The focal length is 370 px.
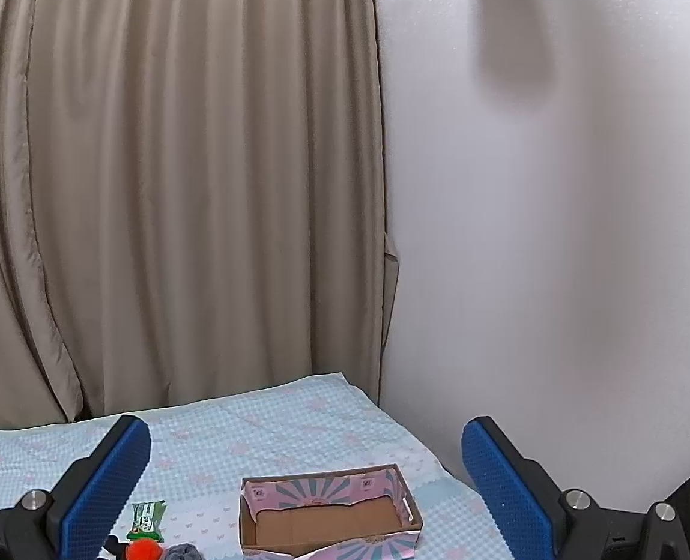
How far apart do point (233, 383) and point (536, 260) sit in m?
0.954

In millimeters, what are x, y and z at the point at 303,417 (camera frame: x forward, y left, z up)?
(962, 109, -375)

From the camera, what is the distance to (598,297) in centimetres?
61.7

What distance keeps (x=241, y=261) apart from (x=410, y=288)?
1.684 feet

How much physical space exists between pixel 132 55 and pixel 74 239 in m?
0.547

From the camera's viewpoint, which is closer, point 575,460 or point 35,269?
point 575,460

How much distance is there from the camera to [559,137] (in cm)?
65.1

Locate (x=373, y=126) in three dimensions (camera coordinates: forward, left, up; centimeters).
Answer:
(111.1, -9.8, 49.0)

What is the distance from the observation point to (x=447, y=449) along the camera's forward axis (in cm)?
100.2

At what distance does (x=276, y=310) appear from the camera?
1.136 meters

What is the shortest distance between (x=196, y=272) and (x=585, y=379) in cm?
102.6

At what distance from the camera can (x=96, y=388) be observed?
923mm

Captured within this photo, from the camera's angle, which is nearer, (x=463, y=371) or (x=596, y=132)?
(x=596, y=132)

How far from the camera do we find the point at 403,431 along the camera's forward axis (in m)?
0.935

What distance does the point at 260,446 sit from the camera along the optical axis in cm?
84.5

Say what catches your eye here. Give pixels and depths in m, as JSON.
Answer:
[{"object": "cardboard box", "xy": [329, 522], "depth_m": 0.627}, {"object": "wall", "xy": [573, 265], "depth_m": 0.667}]

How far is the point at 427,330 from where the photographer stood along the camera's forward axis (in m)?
1.074
